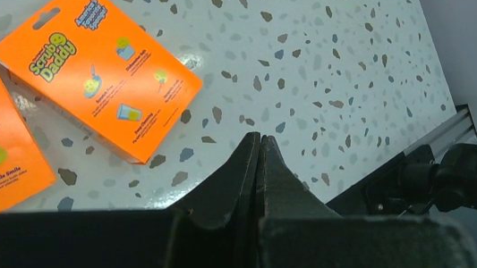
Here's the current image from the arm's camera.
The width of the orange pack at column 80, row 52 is 4.0 in.
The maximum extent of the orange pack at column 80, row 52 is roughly 5.9 in.
